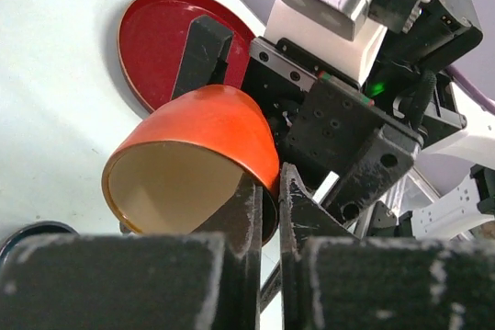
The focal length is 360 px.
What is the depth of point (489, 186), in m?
0.462
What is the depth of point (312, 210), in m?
0.095
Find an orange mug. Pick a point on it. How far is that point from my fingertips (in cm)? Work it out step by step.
Where the fingertips would meet: at (273, 171), depth ≈ 14.9 cm
Orange mug: at (181, 163), depth ≈ 15.8 cm
Ahead = object depth - fingertip depth = 15.8 - 14.9 = 0.9 cm
Right of the fingertips ≈ -4.0 cm
Down from the fingertips ≈ -0.3 cm
Total distance = √(ahead² + right² + down²) = √(0.9² + (-4.0)² + (-0.3)²) = 4.1 cm
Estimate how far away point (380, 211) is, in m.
0.801
